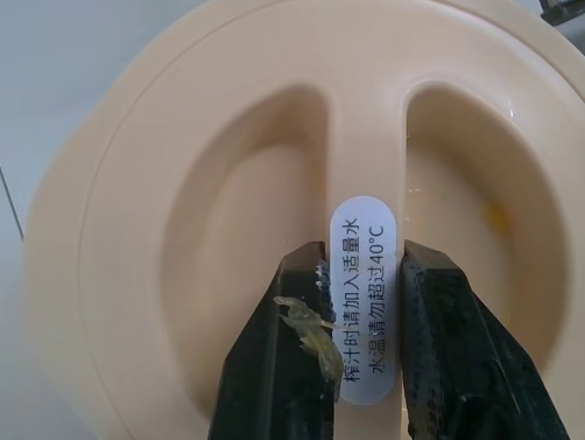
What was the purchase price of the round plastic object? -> The photo cannot show that.
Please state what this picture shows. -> The picture shows two dark gripper fingers positioned over the handle of a round, cream-coloured plastic object that bears a white label with Chinese text.
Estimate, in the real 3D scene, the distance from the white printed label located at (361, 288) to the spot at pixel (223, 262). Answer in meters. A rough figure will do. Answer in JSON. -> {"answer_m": 0.04}
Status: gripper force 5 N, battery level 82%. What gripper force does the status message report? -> The reported gripper force is 5 N.
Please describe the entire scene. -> A round, cream-coloured plastic object with two recesses separated by a raised central bar rests on a pale surface. A white label with black Chinese characters is attached to the bar, and two dark gripper fingers extend from the bottom of the view on either side of it. A yellowish piece of residue clings to the left finger, and a small yellow-orange spot is visible in the right recess.
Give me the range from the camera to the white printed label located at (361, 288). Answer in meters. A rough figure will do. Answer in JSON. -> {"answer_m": 0.09}
